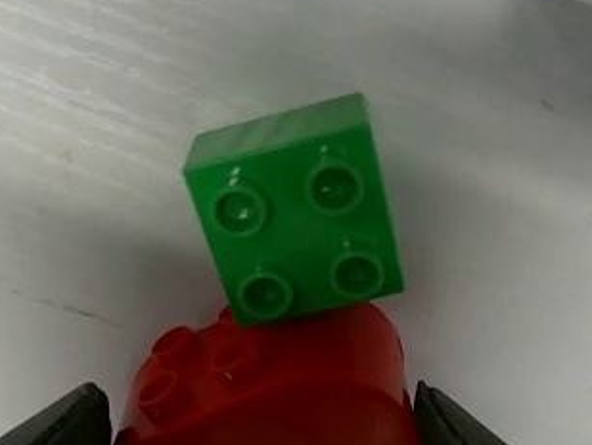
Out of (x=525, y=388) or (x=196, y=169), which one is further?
(x=525, y=388)

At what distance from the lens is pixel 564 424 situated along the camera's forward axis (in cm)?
16.7

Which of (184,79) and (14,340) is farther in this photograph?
(14,340)

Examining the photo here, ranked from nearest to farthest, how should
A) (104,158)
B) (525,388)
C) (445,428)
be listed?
(445,428) → (104,158) → (525,388)

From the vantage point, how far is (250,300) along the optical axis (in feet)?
0.43

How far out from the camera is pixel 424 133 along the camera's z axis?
140 millimetres

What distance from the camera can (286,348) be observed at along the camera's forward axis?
13.3 centimetres

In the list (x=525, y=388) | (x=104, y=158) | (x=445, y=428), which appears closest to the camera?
(x=445, y=428)

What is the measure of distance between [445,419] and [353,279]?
2.8 cm

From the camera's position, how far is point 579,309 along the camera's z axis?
0.15 metres

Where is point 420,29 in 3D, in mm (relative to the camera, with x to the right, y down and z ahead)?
(21, -32, 133)

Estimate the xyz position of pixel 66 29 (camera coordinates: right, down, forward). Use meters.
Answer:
(-0.039, -0.033, 0.133)

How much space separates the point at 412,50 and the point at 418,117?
0.039 feet

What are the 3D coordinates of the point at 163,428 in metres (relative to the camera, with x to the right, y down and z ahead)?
(-0.024, 0.037, 0.131)

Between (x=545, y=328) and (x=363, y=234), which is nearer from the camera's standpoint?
(x=363, y=234)

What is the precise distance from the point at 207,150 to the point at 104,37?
26mm

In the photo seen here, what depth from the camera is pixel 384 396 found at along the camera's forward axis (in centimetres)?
12.7

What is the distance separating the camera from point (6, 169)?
0.470 ft

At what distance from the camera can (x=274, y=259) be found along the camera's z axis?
0.13m

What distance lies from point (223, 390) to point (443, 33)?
0.237 ft

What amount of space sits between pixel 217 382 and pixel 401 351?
0.04 meters

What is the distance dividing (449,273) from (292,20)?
5.7cm

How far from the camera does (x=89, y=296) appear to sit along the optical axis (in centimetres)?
15.4
